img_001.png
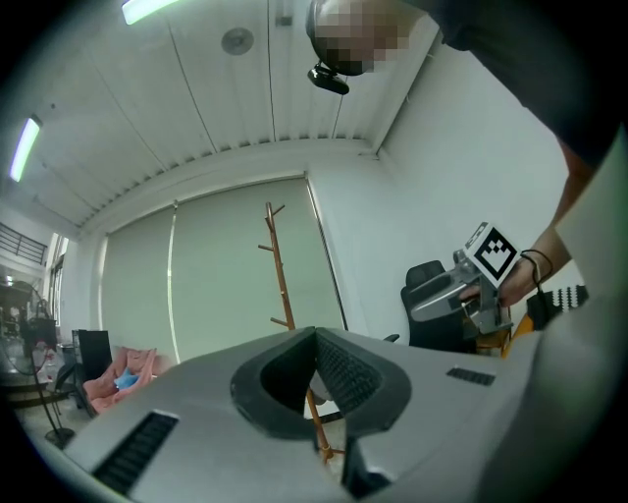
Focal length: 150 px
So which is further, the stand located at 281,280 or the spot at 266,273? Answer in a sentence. The spot at 266,273 is the more distant one.
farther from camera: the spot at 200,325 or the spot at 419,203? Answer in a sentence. I'd go with the spot at 419,203.
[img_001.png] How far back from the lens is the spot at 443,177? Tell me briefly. Roughly 1.08 metres.
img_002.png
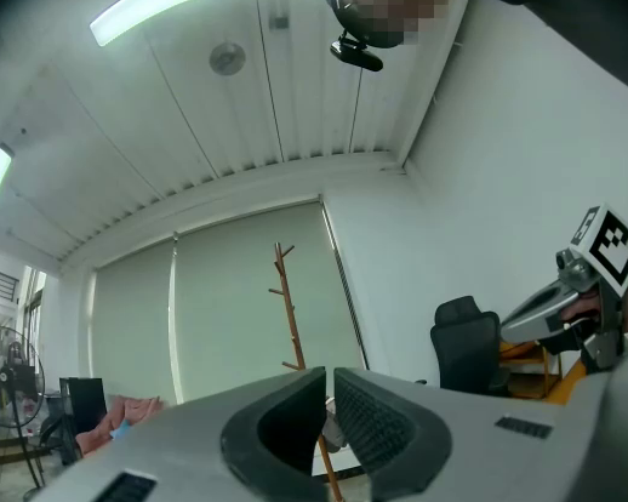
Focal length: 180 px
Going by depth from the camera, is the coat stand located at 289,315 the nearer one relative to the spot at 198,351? Yes
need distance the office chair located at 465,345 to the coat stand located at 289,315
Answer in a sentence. I'd say 1.31 metres.
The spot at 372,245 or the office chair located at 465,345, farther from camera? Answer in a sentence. The spot at 372,245 is farther.
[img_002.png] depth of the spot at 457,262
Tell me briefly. Looks like 1.43 metres.
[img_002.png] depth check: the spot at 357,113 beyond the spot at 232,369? Yes
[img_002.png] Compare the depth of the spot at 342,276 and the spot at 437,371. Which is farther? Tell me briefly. Probably the spot at 342,276.
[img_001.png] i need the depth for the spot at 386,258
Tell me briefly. Close to 1.42 metres.
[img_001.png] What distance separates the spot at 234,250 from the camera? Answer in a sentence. I'd say 1.53 metres.
